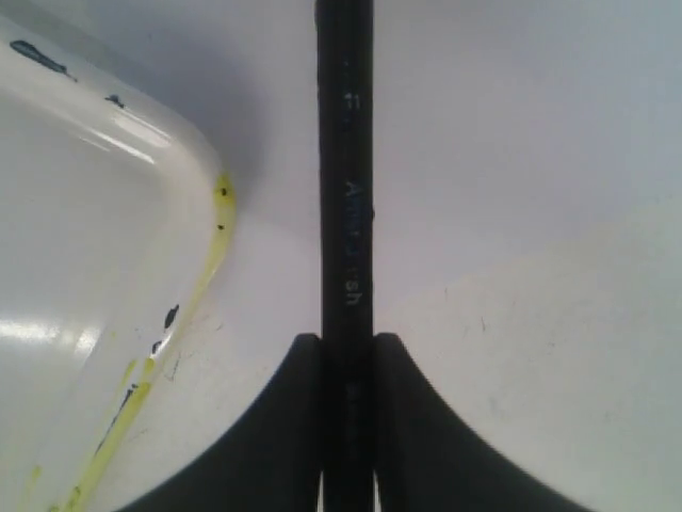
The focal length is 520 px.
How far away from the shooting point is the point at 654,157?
0.624ft

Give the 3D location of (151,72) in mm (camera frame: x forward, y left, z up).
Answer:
(147, 52, 44)

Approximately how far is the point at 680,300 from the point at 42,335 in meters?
0.227

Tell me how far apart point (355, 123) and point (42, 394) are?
0.130m

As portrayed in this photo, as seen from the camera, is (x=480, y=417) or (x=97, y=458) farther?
(x=480, y=417)

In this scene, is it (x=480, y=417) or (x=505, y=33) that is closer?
(x=505, y=33)

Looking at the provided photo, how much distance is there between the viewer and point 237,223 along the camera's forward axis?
161 millimetres

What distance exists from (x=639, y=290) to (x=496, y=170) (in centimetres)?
8.0

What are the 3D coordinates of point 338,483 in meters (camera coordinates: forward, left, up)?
(0.103, 0.000, -0.049)

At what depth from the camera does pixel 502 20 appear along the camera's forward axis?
167 mm

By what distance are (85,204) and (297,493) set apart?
111 millimetres

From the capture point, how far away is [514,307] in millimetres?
192

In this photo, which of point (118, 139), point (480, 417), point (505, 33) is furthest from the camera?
point (480, 417)

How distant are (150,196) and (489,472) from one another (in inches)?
4.65

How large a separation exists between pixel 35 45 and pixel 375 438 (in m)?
0.122

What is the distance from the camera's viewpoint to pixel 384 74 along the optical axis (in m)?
0.162

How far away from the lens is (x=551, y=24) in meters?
0.170

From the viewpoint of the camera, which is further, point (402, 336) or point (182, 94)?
point (402, 336)

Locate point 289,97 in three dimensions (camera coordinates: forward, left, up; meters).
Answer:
(0.157, 0.015, 0.040)

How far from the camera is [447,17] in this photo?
0.163m

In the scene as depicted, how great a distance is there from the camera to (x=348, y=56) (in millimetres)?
95

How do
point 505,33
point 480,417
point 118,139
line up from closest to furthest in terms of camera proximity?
point 118,139, point 505,33, point 480,417

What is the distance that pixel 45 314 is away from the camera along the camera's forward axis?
0.153 meters
